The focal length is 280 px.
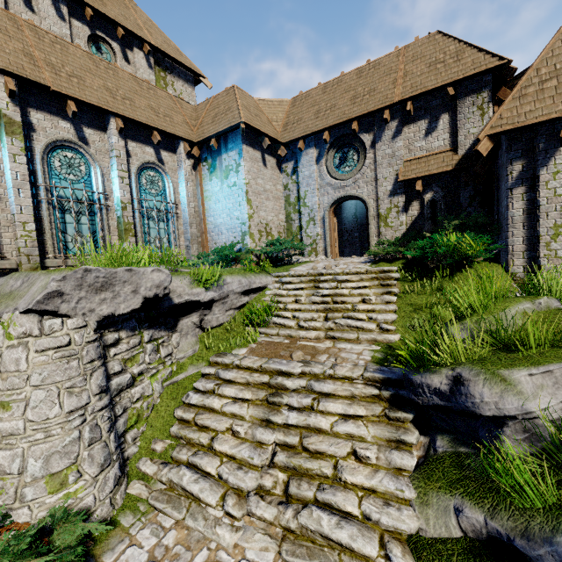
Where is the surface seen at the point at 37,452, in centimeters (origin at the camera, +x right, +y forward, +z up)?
(-369, 425, -260)

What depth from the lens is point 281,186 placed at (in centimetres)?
1477

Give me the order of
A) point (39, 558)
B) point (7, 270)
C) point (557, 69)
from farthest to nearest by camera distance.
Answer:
point (7, 270) → point (557, 69) → point (39, 558)

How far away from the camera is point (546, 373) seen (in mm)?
3496

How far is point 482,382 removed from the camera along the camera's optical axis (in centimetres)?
371

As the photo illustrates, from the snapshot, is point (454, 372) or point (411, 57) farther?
point (411, 57)

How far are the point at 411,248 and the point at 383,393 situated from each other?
6141 millimetres

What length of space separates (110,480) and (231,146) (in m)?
12.3

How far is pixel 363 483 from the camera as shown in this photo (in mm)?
4184

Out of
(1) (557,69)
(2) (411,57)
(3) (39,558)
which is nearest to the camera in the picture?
(3) (39,558)

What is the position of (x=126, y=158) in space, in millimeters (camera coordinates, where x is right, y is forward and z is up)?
(-6114, 11148, 4860)

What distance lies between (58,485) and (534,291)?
28.8ft

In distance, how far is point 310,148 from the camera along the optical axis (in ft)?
44.4

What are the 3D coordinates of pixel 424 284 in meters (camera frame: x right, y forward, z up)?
(4.26, 8.34, -0.12)

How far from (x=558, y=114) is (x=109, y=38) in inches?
712

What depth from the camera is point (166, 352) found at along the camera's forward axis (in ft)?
23.7

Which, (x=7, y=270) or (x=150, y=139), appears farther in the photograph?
(x=150, y=139)

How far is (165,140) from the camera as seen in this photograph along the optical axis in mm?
12578

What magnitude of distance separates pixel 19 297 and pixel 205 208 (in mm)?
9736

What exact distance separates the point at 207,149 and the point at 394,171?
864 centimetres

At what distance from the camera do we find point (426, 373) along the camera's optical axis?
14.6ft

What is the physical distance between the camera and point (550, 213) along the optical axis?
22.6 ft
